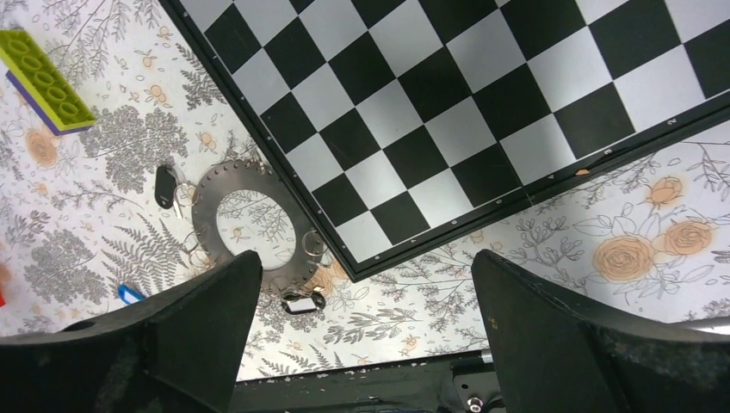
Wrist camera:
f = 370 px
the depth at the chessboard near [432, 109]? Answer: 25.1 centimetres.
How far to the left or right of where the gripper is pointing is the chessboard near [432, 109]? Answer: Right by 4.4 centimetres.
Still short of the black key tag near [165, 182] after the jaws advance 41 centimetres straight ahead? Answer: No.
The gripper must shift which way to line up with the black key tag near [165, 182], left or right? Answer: Left.
